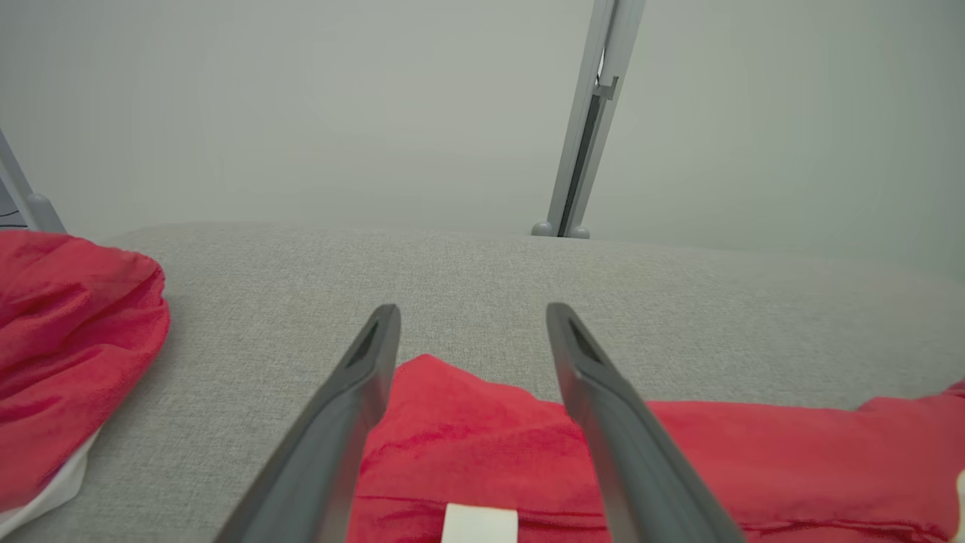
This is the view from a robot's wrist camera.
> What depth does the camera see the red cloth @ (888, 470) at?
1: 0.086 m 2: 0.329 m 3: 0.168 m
3
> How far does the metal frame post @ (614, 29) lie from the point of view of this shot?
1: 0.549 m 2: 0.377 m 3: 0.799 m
1
